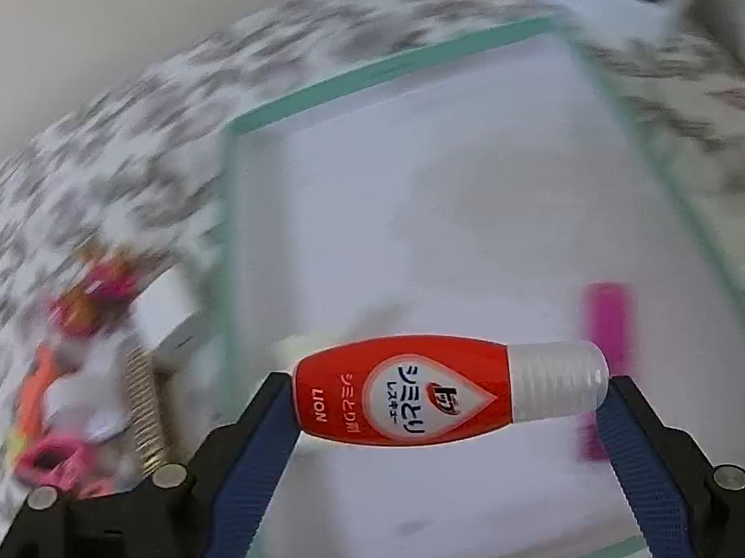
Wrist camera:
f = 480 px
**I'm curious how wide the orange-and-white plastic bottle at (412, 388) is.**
Something like 1.0 in.

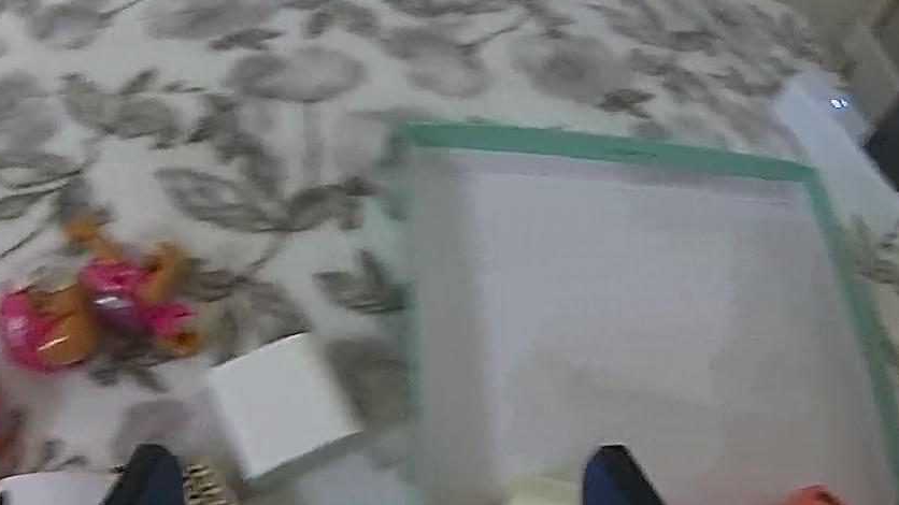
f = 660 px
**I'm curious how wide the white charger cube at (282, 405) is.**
Something like 1.7 in.

